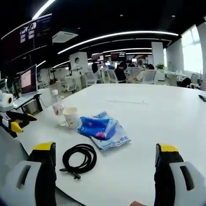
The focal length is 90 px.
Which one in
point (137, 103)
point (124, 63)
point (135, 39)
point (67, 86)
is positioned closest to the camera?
point (137, 103)

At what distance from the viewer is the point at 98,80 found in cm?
330.9

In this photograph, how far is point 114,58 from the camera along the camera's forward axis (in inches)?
127.01

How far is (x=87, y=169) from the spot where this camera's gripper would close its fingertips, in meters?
0.145

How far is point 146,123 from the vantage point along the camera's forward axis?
1.168 ft

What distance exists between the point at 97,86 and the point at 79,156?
992 mm

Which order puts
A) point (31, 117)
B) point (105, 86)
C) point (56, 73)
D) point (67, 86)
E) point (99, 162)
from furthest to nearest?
point (56, 73) → point (67, 86) → point (105, 86) → point (31, 117) → point (99, 162)

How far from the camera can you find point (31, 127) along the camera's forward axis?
1.344ft

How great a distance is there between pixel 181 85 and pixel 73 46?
201.72 inches

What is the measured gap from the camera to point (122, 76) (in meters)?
2.427

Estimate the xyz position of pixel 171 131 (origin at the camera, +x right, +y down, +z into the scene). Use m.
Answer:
(0.274, 0.114, 0.270)

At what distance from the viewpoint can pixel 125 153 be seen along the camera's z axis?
0.780 feet

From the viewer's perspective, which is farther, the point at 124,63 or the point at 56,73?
the point at 56,73

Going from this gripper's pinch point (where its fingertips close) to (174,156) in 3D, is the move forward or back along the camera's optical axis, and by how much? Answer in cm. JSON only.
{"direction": "back", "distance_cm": 7.2}

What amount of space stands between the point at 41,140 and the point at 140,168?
0.402 meters

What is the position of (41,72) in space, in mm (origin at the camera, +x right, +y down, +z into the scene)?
(-3578, -1772, 4159)

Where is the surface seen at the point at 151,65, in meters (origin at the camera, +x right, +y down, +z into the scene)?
(1.232, -0.971, 1.943)

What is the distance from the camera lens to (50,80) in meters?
4.643

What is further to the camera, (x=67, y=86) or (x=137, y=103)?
(x=67, y=86)

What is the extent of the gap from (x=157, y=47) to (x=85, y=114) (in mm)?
6069

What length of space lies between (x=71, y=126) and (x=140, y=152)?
0.298 meters

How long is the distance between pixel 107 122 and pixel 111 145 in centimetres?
9.2

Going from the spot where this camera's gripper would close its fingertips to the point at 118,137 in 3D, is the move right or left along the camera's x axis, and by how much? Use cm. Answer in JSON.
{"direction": "right", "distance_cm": 3.9}

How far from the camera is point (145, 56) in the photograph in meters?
4.981

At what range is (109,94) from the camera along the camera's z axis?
2.586ft

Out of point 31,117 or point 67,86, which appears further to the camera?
point 67,86

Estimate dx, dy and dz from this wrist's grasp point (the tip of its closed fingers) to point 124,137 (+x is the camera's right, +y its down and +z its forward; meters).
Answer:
(0.058, 0.058, 0.159)
